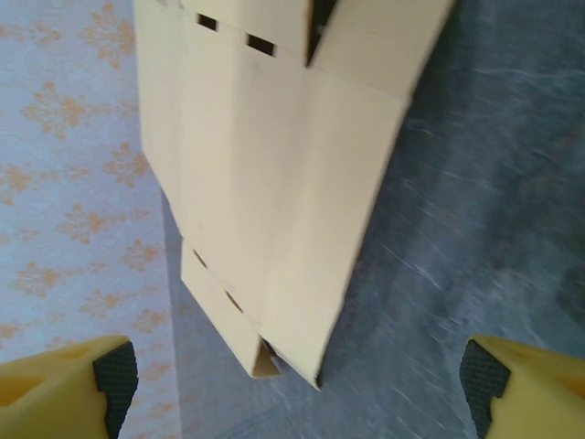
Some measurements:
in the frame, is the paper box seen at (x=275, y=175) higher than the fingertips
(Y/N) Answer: Y.
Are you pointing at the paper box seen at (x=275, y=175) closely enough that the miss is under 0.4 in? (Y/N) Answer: N.
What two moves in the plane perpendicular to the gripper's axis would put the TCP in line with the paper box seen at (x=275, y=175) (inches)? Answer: Left 0.4 in / up 0.9 in.
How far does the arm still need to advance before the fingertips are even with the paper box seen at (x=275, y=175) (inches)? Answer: 3.0 in.
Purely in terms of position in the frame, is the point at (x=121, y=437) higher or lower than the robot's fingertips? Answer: Lower.
